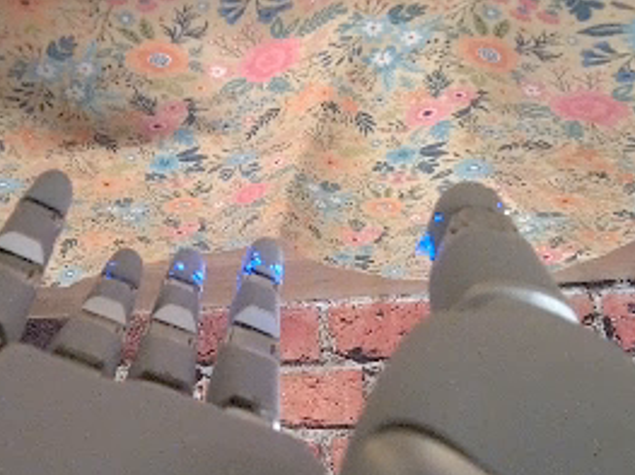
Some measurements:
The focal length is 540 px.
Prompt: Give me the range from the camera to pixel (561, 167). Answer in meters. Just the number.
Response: 0.27

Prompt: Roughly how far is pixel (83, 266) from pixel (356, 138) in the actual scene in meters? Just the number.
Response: 0.21

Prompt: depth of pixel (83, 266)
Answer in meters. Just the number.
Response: 0.35

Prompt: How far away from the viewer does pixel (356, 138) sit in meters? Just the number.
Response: 0.27

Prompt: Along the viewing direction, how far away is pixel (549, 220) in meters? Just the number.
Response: 0.33

